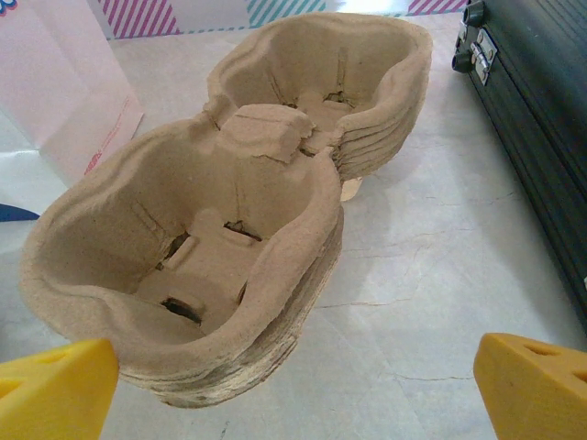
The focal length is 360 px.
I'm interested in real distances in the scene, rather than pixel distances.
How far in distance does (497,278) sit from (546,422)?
11.4 cm

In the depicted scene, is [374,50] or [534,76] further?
[374,50]

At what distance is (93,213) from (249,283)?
7.9 cm

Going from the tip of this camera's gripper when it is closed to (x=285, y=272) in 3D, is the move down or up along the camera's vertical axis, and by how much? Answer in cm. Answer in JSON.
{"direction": "up", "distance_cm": 2.0}

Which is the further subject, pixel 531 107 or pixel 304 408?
pixel 531 107

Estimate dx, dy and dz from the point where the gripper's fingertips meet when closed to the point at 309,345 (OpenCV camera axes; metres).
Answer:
(0.008, 0.021, 0.071)

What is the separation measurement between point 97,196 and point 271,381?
0.350 ft

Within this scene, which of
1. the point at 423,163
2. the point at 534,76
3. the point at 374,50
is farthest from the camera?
the point at 423,163

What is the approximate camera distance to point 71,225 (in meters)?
0.139

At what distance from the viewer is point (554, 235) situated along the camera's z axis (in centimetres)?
15.8

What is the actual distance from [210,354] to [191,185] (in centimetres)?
9.6

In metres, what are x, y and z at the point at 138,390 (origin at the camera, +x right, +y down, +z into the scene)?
(-0.067, 0.076, 0.160)

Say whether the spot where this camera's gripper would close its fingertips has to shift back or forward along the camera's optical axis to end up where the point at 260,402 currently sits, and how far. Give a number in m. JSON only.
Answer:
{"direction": "forward", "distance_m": 0.058}

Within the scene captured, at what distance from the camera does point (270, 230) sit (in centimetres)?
16.5

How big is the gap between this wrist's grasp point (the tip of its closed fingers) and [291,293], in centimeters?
2.0

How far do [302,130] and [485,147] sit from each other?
140mm

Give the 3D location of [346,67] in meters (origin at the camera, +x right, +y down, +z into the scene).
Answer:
(0.034, -0.091, 0.213)

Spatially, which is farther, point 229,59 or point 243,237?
point 229,59

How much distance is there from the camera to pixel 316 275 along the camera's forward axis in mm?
122

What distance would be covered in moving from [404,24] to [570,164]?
108 mm

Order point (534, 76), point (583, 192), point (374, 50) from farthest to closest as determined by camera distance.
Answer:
point (374, 50)
point (534, 76)
point (583, 192)

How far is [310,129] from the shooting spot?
15.7cm

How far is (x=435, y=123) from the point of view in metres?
0.249

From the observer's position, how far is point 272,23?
0.213 metres

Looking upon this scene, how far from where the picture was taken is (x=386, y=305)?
17.0 cm

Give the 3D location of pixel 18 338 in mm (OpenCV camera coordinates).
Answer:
(-140, 61, 185)

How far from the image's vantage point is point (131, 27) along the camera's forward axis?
0.435 m
